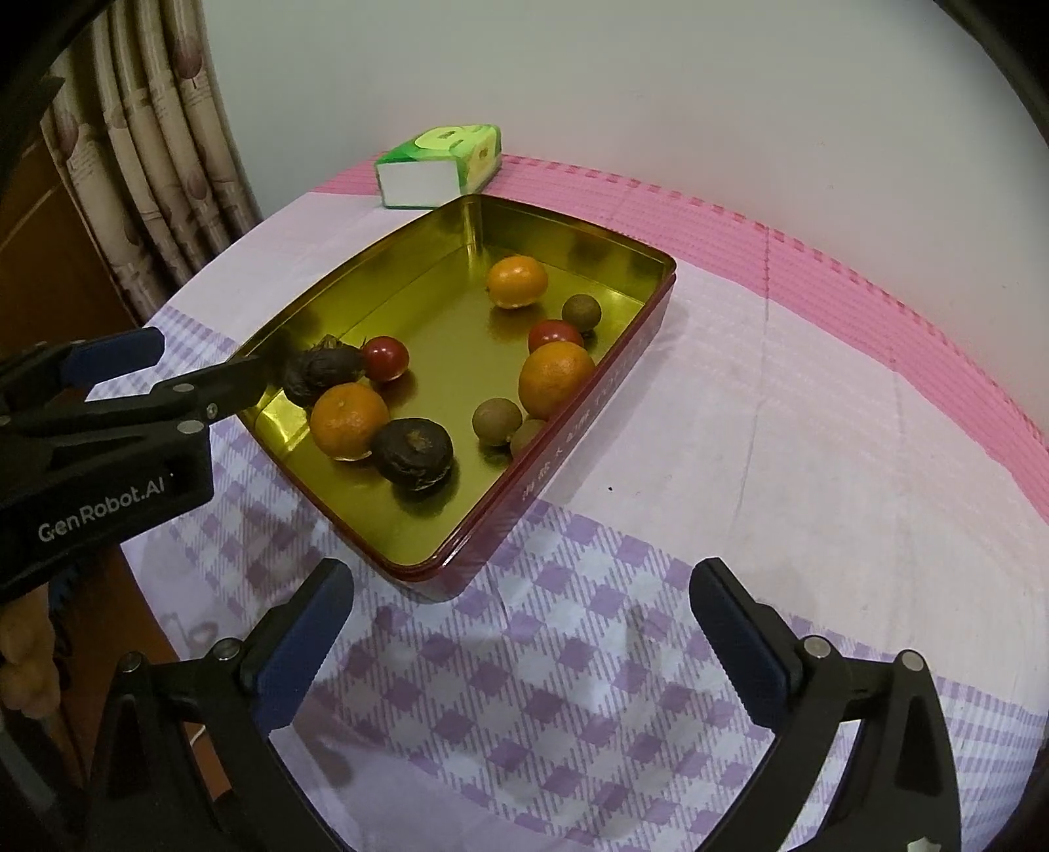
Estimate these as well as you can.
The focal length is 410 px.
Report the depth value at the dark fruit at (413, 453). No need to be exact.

The depth is 18cm.

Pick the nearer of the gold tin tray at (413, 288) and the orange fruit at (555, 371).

Pretty sure it's the orange fruit.

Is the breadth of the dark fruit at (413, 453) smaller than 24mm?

No.

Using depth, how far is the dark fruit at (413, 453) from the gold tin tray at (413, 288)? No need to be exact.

Around 16cm.

